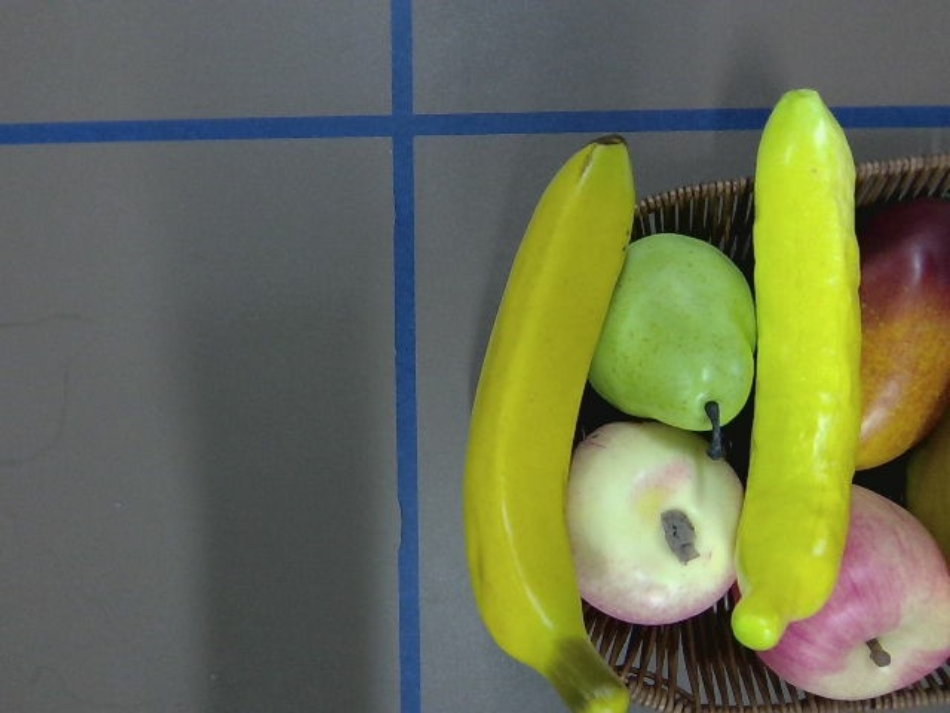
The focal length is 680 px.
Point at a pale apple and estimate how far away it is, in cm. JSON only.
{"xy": [653, 519], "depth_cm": 25.7}
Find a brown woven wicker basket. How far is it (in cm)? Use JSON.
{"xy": [689, 678], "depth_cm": 30.5}
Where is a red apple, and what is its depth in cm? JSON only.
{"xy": [854, 617], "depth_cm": 25.1}
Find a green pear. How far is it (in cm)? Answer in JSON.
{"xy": [677, 327], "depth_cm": 25.2}
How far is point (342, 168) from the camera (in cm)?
33.3
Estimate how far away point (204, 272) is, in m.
0.34
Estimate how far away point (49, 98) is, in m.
0.34
